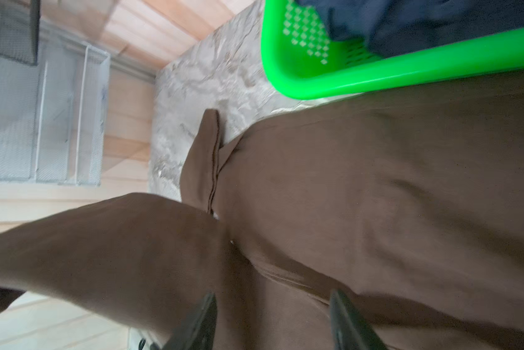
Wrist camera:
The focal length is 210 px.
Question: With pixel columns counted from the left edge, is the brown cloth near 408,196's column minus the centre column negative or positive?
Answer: Positive

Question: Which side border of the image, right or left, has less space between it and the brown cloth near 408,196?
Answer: Right

